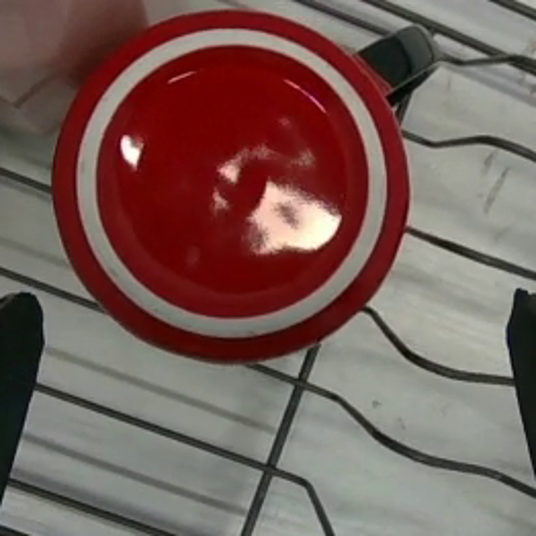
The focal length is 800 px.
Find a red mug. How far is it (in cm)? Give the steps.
Location: (232, 156)
Edge pixels: (53, 169), (407, 203)
Size in pixels = √((407 − 53)² + (203 − 169)²) = 356 px
Physical size ≈ 7.9 cm
Depth = focal length × physical size / size in pixels = 800 × 7.9 / 356 = 17.8 cm
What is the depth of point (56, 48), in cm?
17.7
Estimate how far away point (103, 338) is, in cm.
27.4
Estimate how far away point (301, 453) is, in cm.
28.1
